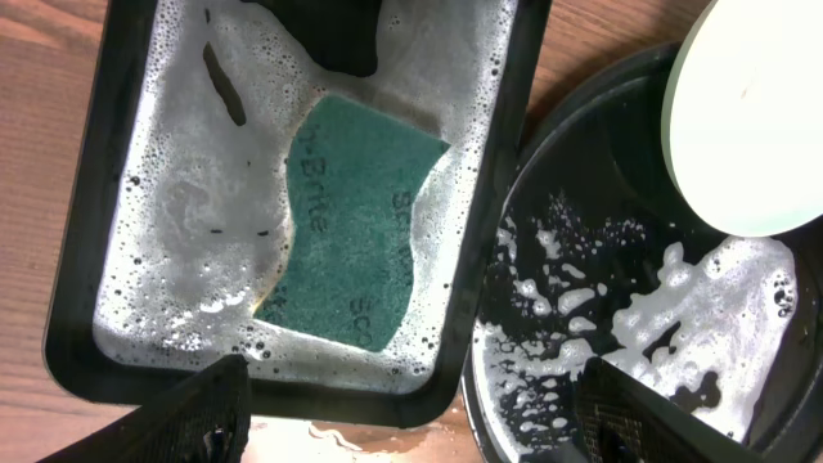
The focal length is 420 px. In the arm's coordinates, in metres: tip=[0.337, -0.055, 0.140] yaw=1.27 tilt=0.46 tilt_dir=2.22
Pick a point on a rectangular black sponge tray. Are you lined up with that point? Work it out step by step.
Rectangular black sponge tray: pixel (90, 245)
Where the gripper would land: (345, 281)
Gap right in the image ≈ -0.116 m
Gap up in the image ≈ 0.019 m
Image right, in the arm's axes = (cos(yaw), sin(yaw)) = (cos(1.27), sin(1.27)) = (0.296, 0.955)
Image up, in the arm's axes = (-sin(yaw), cos(yaw)) = (-0.955, 0.296)
Move = gap right · image right + gap up · image up = -0.116 · (0.296, 0.955) + 0.019 · (-0.955, 0.296) = (-0.052, -0.105) m
Target = tip + move = (0.337, -0.055) + (-0.052, -0.105) = (0.285, -0.160) m
Length of the move = √((-0.052)² + (-0.105)²) = 0.117 m
Lined up (within 0.02 m)? 0.117 ≥ 0.02, so no
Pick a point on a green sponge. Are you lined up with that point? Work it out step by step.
Green sponge: pixel (354, 232)
Where the gripper would land: (345, 281)
Gap right in the image ≈ 0.005 m
Gap up in the image ≈ 0.025 m
Image right, in the arm's axes = (cos(yaw), sin(yaw)) = (cos(1.27), sin(1.27)) = (0.296, 0.955)
Image up, in the arm's axes = (-sin(yaw), cos(yaw)) = (-0.955, 0.296)
Move = gap right · image right + gap up · image up = 0.005 · (0.296, 0.955) + 0.025 · (-0.955, 0.296) = (-0.022, 0.012) m
Target = tip + move = (0.337, -0.055) + (-0.022, 0.012) = (0.315, -0.043) m
Length of the move = √((-0.022)² + 0.012²) = 0.025 m
Lined up (within 0.02 m)? 0.025 ≥ 0.02, so no
